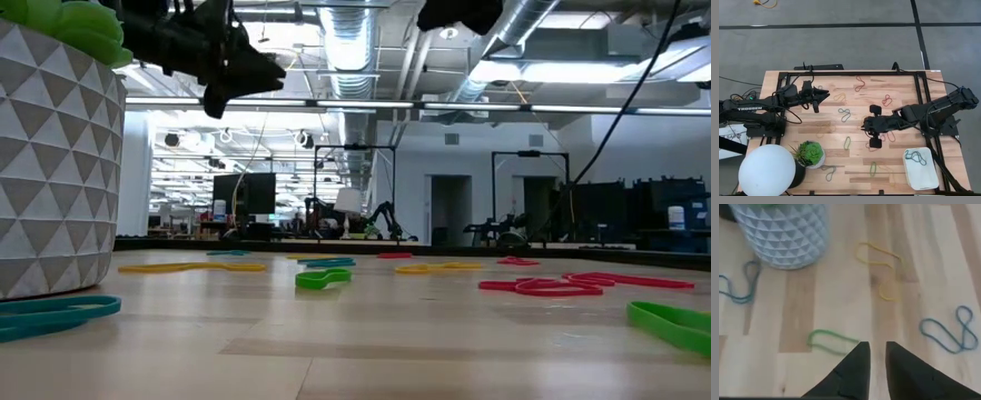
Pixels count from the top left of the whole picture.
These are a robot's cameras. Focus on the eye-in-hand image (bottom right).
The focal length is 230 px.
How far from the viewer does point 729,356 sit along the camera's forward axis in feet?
1.043

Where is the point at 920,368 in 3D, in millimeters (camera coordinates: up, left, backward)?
(-22, -23, -76)

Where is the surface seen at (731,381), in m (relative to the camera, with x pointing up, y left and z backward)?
(-0.103, 0.154, -0.303)

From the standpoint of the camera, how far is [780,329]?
0.339 metres

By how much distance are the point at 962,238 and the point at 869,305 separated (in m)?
0.233

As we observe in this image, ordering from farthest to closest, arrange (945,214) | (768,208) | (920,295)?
(945,214)
(920,295)
(768,208)

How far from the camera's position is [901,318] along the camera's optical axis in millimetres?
354

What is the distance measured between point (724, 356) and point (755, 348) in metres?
0.041

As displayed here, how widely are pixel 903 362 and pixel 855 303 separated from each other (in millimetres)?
283

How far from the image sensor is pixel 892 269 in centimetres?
39.6

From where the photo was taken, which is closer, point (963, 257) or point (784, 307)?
point (784, 307)

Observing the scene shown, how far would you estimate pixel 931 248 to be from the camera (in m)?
0.421

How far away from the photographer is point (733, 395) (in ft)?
0.968

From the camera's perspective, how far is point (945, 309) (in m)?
0.365

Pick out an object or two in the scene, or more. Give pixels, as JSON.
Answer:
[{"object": "green band", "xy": [831, 341]}]

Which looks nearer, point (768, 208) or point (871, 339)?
point (768, 208)

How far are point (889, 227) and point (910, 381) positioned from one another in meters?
0.408

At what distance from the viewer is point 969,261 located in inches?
16.19
